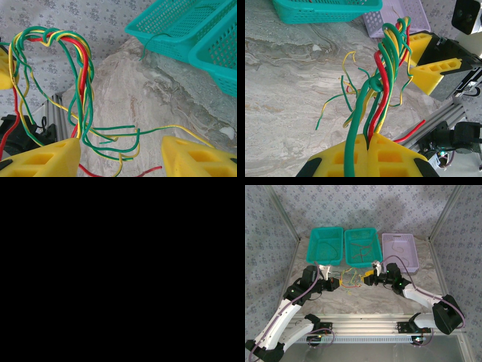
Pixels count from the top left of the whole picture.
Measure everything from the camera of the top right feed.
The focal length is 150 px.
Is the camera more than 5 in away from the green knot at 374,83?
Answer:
No
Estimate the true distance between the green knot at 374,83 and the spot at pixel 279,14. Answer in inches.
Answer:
12.8
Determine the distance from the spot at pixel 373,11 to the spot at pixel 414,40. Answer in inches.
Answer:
7.0
